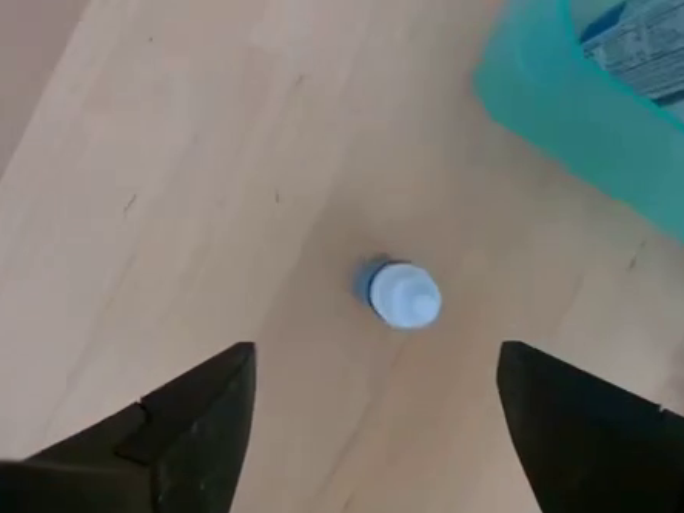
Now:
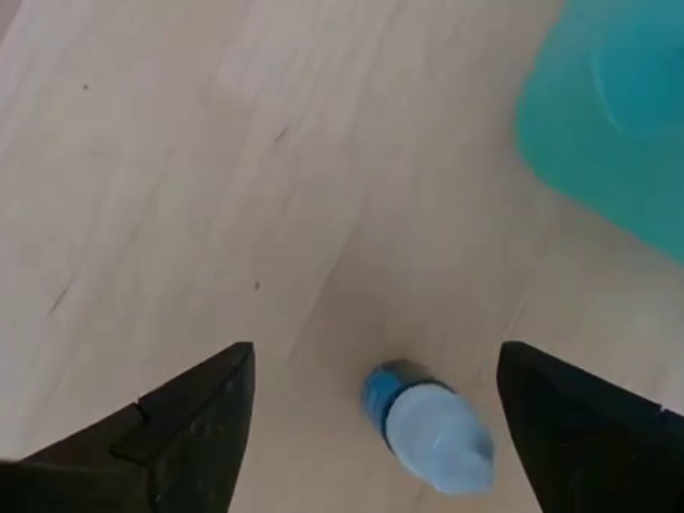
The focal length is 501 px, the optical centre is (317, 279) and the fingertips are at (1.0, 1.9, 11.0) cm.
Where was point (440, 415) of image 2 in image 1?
[404, 282]
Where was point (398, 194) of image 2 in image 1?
[382, 131]
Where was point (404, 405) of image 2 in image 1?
[381, 278]
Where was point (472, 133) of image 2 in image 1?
[440, 84]
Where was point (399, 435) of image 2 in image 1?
[378, 298]
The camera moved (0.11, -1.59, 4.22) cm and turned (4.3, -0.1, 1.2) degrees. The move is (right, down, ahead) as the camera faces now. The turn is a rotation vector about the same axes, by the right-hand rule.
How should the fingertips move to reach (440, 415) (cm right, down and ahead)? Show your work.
Same point in image 1: (404, 282)
Lens distortion: small
Corrected for the turn = (404, 282) rotated by (-4.3, 0.1, -1.2) degrees = (406, 318)
Disparity in y = 318 - 415 = -97 px
Pixels from centre = 318 - 279 = 39 px
Depth = (focal length * move down - pixels from centre * move ahead) / disparity = (501 * (-1.59) - 39 * 4.22) / (-97) = (-796.59 - 164.58) / (-97) = -961.17 / (-97) = 9.9 cm
Right of the camera = (x - centre x) * depth / focal length = (440 - 317) * 9.9 / 501 = 2.4 cm
Down from the camera = (y - centre y) * depth / focal length = (415 - 279) * 9.9 / 501 = 2.7 cm
From the fingertips = (right, down, depth) - fingertips = (2.4, 2.7, 9.9) - (1.0, 1.9, 11.0) = (1.4, 0.8, -1.1) cm
If I closed now, would that point be between the fingertips? yes
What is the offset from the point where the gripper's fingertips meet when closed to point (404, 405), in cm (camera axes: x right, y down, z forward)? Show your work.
Same point in image 1: (381, 278)
Lens distortion: small
Corrected for the turn = (381, 278) rotated by (-4.3, 0.1, -1.2) degrees = (382, 314)
Disparity in y = 314 - 405 = -91 px
Pixels from centre = 314 - 279 = 35 px
Depth = (focal length * move down - pixels from centre * move ahead) / disparity = (501 * (-1.59) - 35 * 4.22) / (-91) = (-796.59 - 147.7) / (-91) = -944.29 / (-91) = 10.4 cm
Right of the camera = (x - centre x) * depth / focal length = (404 - 317) * 10.4 / 501 = 1.8 cm
Down from the camera = (y - centre y) * depth / focal length = (405 - 279) * 10.4 / 501 = 2.6 cm
From the fingertips = (right, down, depth) - fingertips = (1.8, 2.6, 10.4) - (1.0, 1.9, 11.0) = (0.8, 0.7, -0.6) cm
If I closed now, would that point be between the fingertips? yes
